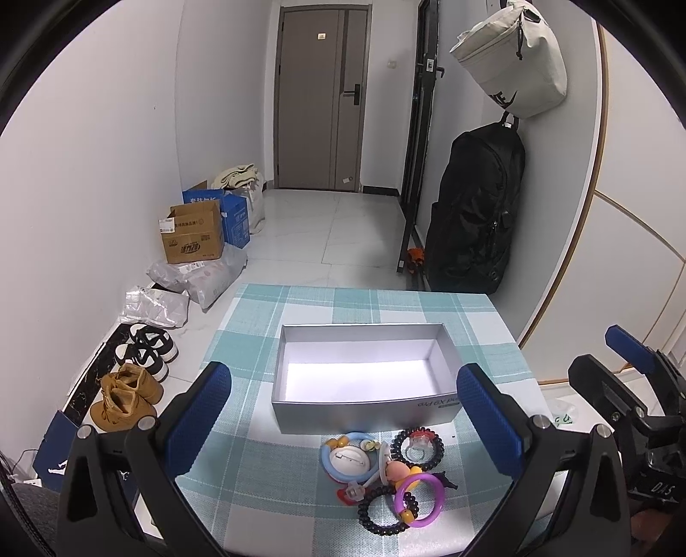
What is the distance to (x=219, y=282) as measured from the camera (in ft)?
3.37

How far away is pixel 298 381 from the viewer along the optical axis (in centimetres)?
28.3

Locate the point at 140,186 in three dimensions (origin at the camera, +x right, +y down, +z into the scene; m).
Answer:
(-0.829, -0.435, 0.785)

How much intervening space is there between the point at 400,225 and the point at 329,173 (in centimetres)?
103.2

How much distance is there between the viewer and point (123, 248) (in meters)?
0.75

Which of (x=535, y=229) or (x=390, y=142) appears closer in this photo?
(x=535, y=229)

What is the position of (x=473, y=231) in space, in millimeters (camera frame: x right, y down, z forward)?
(284, -132, 512)

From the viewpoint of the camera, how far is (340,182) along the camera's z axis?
246.6 centimetres

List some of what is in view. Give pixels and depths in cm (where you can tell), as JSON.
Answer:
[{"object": "silver box", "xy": [365, 377], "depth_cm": 29.4}, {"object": "grey bag", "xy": [512, 56]}, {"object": "purple ring", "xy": [419, 499]}, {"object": "brown carton", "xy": [193, 234], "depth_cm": 96.9}, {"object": "black backpack", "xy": [476, 210], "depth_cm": 48.3}, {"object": "table", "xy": [257, 309], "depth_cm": 38.2}]

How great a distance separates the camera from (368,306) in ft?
1.34

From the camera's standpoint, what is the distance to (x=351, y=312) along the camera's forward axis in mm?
395

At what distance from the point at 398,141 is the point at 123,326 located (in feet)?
8.23

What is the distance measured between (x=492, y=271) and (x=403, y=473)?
494 millimetres

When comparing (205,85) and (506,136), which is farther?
(205,85)

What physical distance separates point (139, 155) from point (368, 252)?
1.27 m

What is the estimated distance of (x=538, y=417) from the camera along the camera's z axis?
6.1cm

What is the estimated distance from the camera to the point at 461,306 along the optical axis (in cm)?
41.4

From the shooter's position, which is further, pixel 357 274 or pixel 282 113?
pixel 282 113
